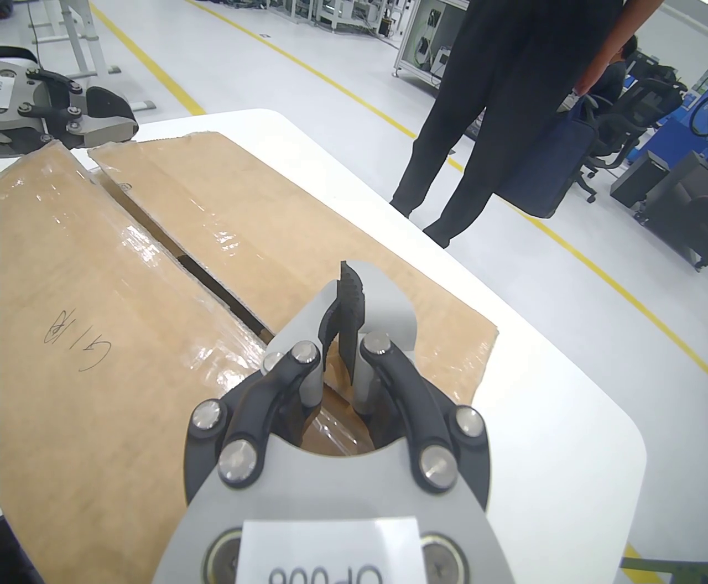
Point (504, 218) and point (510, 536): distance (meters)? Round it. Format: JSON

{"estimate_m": 1.8}

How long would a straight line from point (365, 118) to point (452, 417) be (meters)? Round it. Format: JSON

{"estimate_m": 2.4}

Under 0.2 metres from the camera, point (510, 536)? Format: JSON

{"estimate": false}

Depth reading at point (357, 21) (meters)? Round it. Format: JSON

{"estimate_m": 3.6}

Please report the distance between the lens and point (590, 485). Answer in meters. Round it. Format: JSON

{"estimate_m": 0.3}

